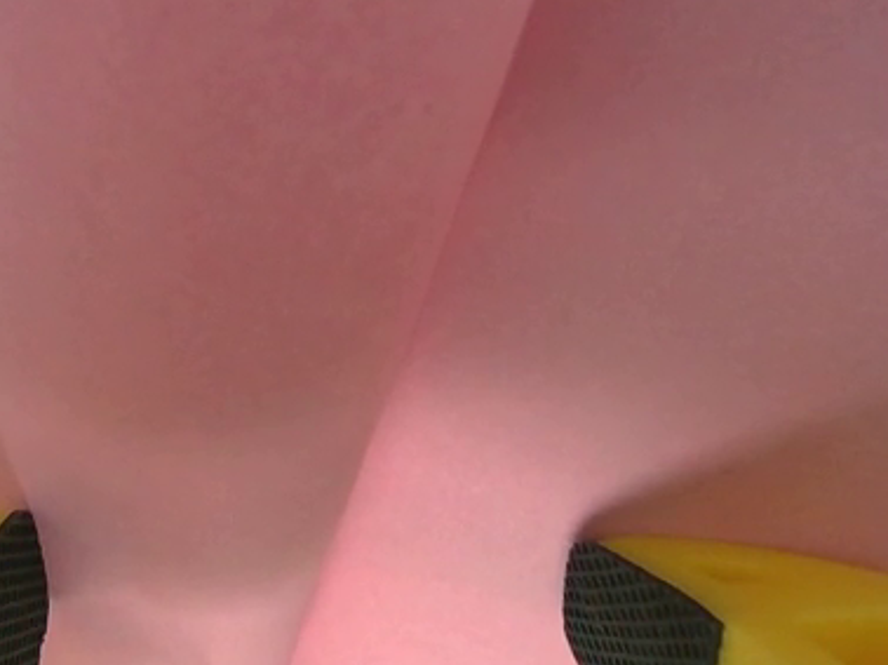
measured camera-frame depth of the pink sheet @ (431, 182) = 6.6 cm
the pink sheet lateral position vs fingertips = Right 0.7 cm
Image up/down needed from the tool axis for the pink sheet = Up
